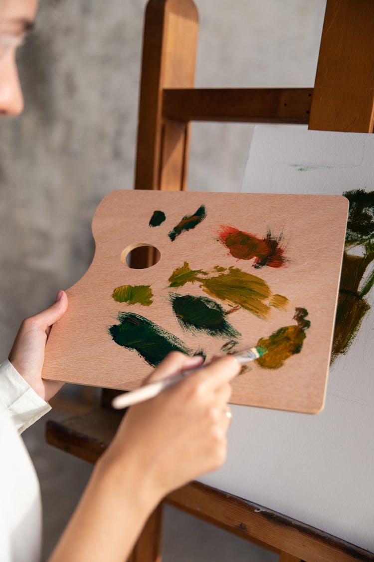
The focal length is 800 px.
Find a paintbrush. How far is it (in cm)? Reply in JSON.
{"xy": [174, 379], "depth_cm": 82.5}
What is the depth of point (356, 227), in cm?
108.5
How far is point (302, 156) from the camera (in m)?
1.137
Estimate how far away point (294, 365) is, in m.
0.913
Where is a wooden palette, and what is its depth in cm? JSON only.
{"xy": [208, 291], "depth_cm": 101.3}
